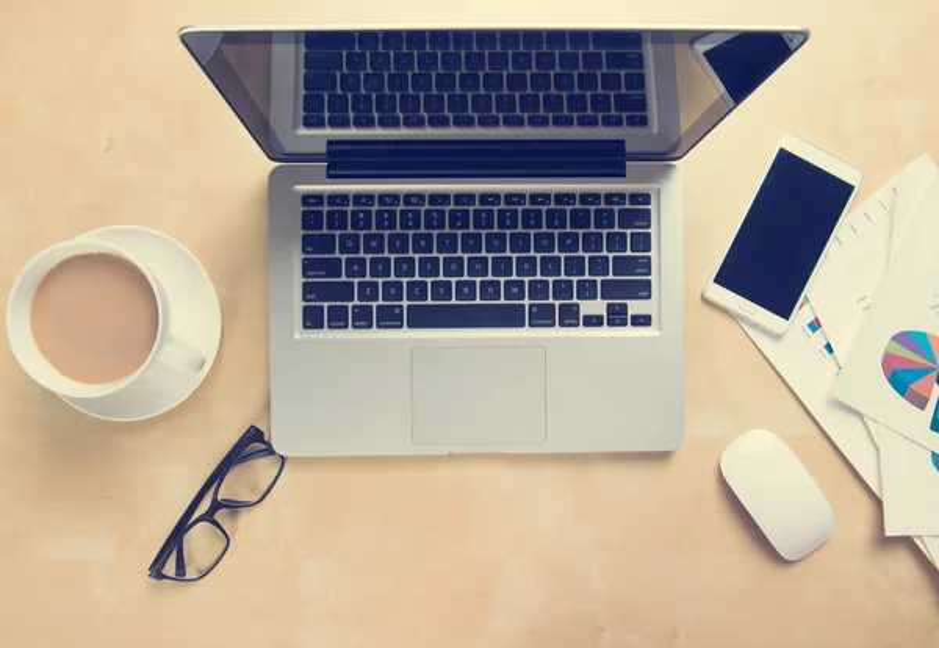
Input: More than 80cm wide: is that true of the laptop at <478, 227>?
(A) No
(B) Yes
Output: A
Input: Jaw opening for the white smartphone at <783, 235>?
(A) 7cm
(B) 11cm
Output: A
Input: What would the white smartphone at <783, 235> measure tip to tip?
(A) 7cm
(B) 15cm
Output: B
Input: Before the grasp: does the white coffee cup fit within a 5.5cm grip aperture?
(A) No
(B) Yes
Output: A
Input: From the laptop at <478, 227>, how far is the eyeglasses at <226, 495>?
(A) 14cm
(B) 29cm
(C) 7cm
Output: B
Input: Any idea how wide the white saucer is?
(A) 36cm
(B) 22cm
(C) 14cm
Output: C
